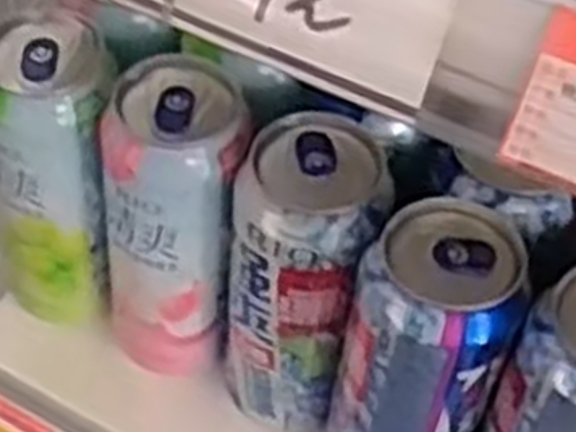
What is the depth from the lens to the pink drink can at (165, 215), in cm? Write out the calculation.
Opposite edges: (185, 55), (138, 365)
Real span across the view ≈ 14.6 cm
Apparent span = √((185 − 138)² + (365 − 55)²) = 314 px
Focal length ≈ 1200 px
Distance = focal length × real span / apparent span = 1200 × 14.6 / 314 = 55.8 cm
